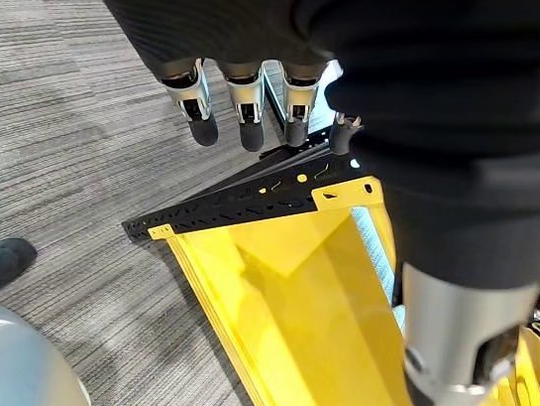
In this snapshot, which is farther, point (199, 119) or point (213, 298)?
point (213, 298)

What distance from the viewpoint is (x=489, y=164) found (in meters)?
0.047

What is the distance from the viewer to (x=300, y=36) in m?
0.068

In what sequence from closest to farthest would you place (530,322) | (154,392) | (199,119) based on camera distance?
(199,119) → (530,322) → (154,392)

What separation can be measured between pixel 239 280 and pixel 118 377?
29.8 cm

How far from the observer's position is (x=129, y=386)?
574 millimetres

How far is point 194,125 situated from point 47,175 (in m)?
0.525

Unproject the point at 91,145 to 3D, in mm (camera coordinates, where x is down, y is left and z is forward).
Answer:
(-111, 346, 602)

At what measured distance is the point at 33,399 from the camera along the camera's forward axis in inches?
6.15

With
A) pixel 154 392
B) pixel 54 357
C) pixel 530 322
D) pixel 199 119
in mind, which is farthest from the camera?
pixel 154 392

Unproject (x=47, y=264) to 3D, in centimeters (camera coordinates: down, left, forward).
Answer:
(10.6, 38.4, 52.9)

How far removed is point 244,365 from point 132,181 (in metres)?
0.417

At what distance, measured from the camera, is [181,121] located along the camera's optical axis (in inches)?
28.83

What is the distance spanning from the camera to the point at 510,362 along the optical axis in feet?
0.203

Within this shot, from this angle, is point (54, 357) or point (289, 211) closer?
point (54, 357)

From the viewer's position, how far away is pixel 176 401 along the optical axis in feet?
2.054

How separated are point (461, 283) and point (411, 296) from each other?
1.2 cm

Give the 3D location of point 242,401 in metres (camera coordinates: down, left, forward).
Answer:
(0.477, 0.067, 0.735)

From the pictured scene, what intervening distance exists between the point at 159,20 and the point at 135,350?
0.653m

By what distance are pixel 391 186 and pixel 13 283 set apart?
636mm

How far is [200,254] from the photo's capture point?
1.627ft

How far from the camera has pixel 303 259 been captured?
0.634 metres

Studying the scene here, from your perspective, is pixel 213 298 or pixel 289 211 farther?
pixel 213 298
